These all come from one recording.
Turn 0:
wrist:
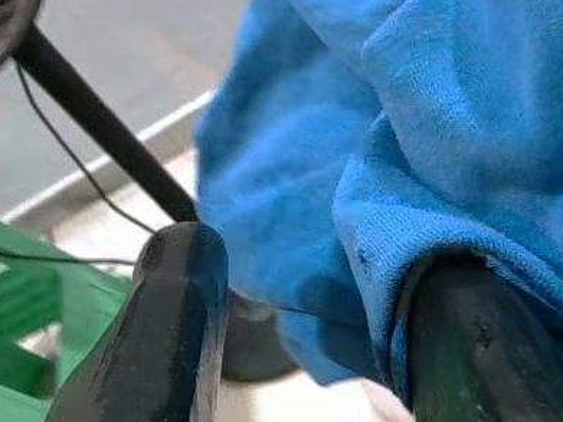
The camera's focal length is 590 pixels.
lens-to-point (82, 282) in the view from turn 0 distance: 880 mm
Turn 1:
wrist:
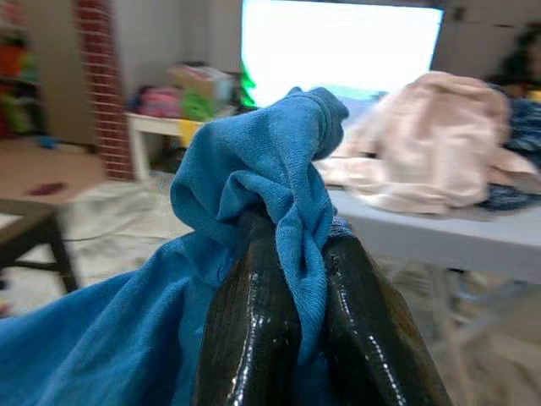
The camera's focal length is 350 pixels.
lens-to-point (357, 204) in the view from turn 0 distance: 98 mm
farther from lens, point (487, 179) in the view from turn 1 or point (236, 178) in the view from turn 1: point (487, 179) in the view from turn 1
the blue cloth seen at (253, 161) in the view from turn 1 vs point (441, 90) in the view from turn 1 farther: point (441, 90) in the view from turn 1
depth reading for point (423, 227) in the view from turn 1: 341 mm
